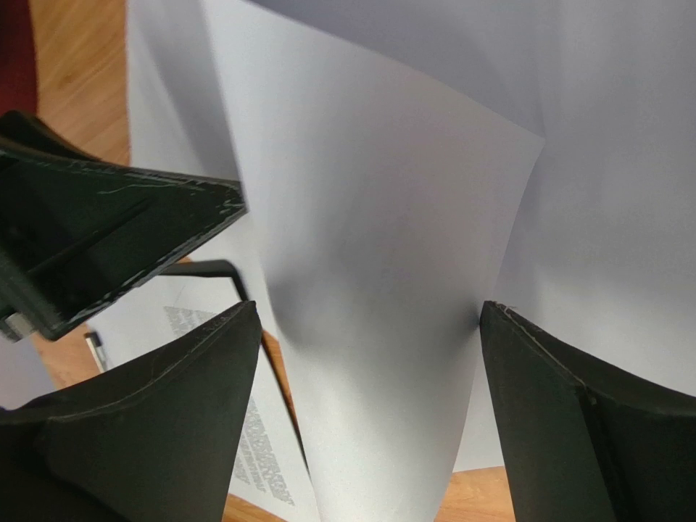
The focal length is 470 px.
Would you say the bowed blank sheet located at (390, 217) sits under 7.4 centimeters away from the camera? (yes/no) no
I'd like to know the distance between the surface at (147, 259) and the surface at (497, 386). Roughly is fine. roughly 0.14 meters
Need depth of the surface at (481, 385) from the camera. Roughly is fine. I'd say 0.20 meters.
